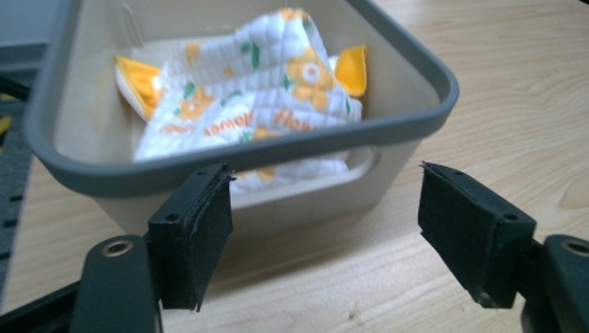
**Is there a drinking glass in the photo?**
No

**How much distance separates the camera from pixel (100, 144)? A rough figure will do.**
~162 mm

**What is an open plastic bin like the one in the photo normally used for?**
It is normally used for storing or carrying things.

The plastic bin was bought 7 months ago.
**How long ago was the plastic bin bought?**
The plastic bin was bought 7 months ago.

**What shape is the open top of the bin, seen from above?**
Rounded rectangle

